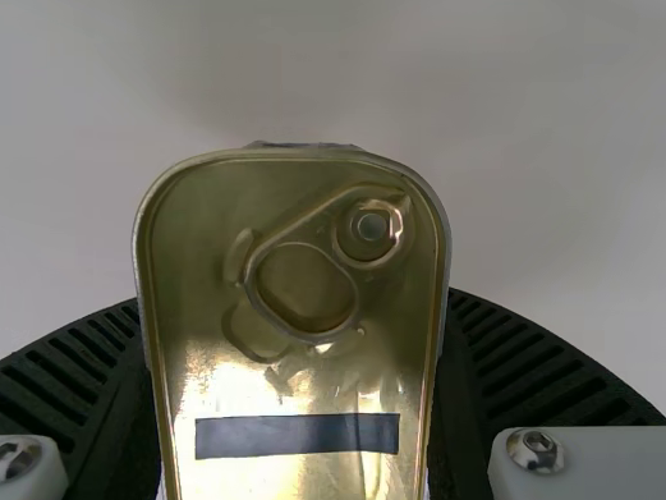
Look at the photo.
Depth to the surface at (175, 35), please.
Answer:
about 19.1 centimetres
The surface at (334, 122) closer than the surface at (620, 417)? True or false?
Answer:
false
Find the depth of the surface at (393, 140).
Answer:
about 19.8 centimetres
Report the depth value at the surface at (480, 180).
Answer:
about 20.1 centimetres
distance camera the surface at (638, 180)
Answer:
about 20.0 centimetres
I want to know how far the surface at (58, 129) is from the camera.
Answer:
about 20.0 centimetres
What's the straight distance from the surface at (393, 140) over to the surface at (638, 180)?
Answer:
about 10.1 centimetres
